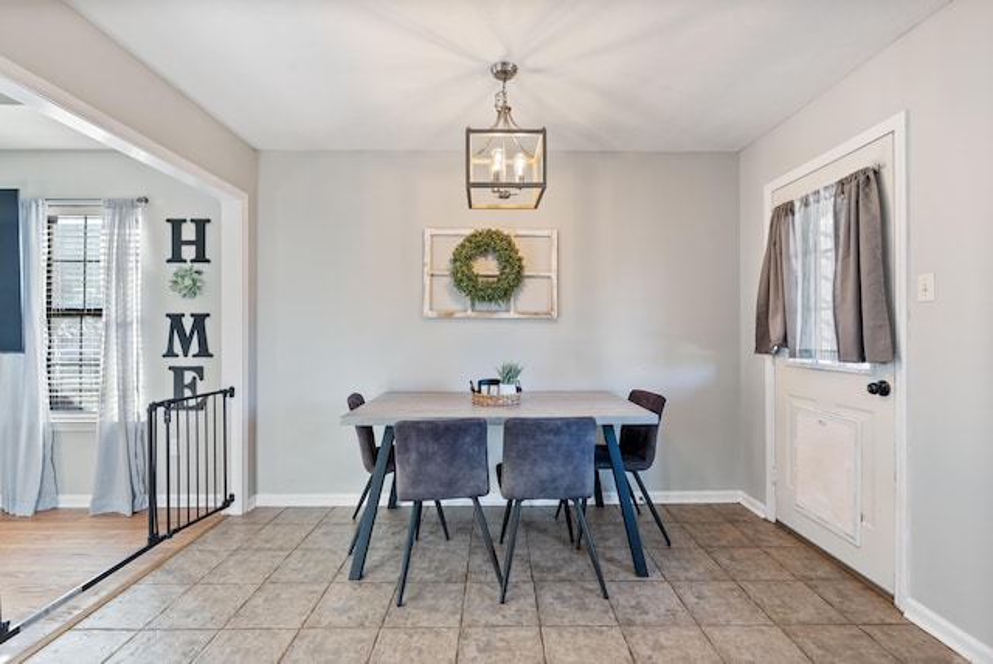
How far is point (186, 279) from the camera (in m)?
3.461
